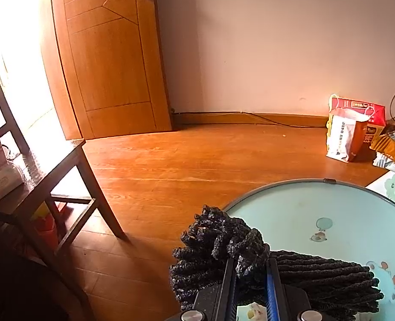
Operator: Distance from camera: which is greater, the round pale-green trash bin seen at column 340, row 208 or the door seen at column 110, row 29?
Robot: the door
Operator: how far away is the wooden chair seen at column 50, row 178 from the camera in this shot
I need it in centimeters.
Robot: around 72.7 cm
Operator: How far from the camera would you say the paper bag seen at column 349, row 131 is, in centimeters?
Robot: around 119.7 cm
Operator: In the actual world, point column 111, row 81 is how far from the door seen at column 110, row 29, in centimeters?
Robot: around 36.9 cm
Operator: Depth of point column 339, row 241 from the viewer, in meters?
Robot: around 0.266 m
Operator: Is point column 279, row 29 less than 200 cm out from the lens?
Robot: yes
